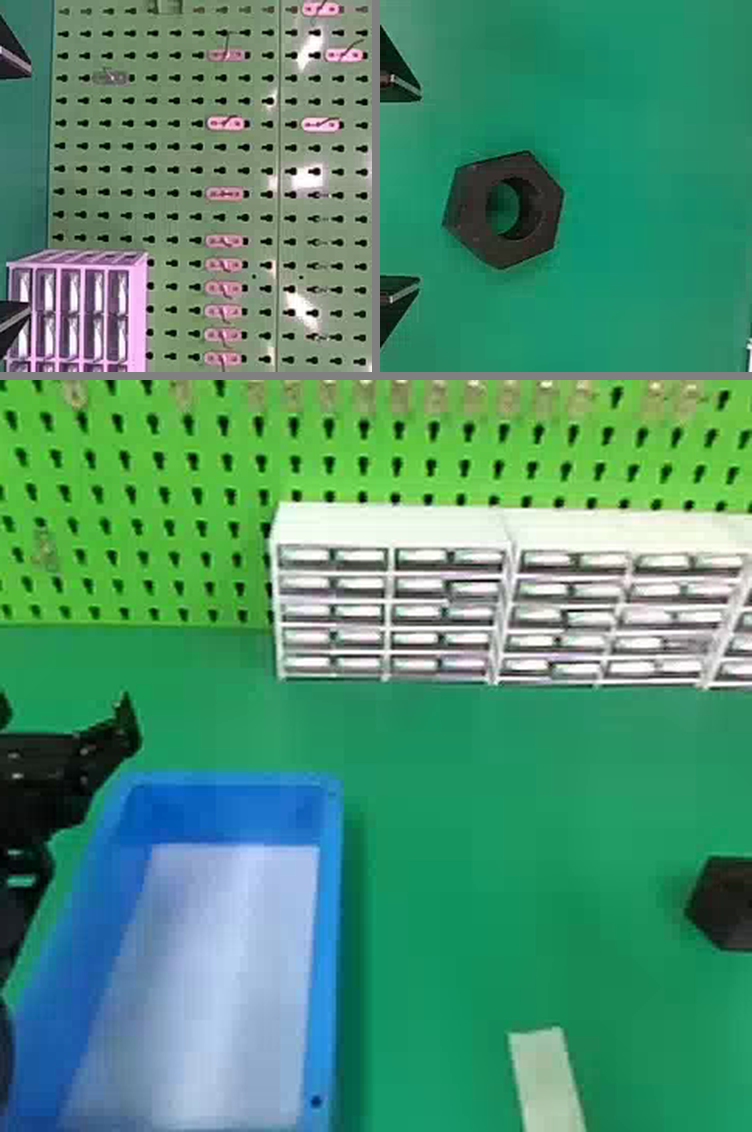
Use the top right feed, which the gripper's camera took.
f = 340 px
Prompt: Tell me how wide the nut at pixel column 470, row 210 is. (in mm) A rough figure will do. Leave out the unit.
Response: 98

